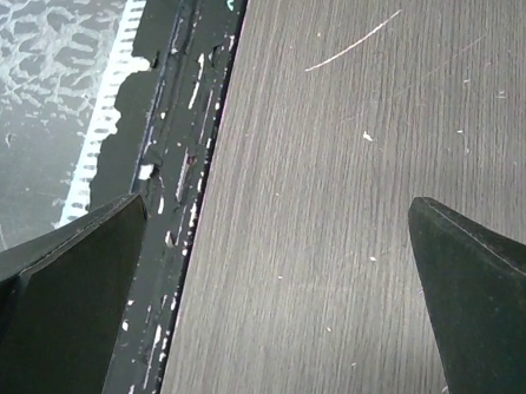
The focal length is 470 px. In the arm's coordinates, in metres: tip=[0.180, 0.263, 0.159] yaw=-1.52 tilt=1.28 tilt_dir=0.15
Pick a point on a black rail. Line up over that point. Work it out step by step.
Black rail: at (189, 100)
Spot straight below the gripper: (357, 269)
Offset right in the picture ≈ -0.127 m
Offset up in the picture ≈ 0.138 m
Picture right, in the arm's axes = (cos(yaw), sin(yaw)) = (cos(-1.52), sin(-1.52)) = (0.051, -0.999)
Picture up, in the arm's axes = (-sin(yaw), cos(yaw)) = (0.999, 0.051)
Move = offset right × picture right + offset up × picture up = -0.127 × (0.051, -0.999) + 0.138 × (0.999, 0.051) = (0.131, 0.134) m
Target = tip + move = (0.180, 0.263) + (0.131, 0.134) = (0.311, 0.397) m
Length of the move = √(0.131² + 0.134²) = 0.187 m
Lined up already (within 0.02 m)? 0.187 ≥ 0.02, so no
